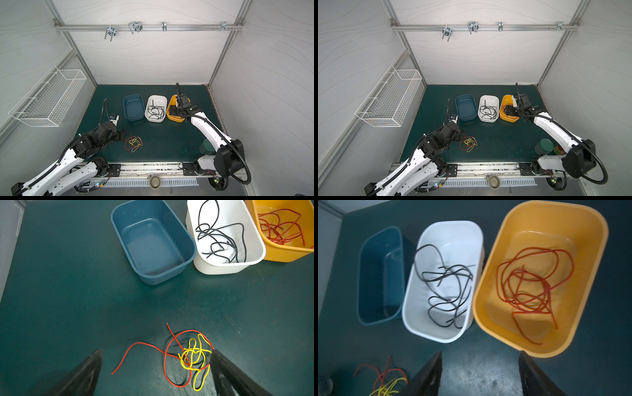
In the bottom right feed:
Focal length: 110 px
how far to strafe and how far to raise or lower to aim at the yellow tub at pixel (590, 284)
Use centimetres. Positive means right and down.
[16, -3]
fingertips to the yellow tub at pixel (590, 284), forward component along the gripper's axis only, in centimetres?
9
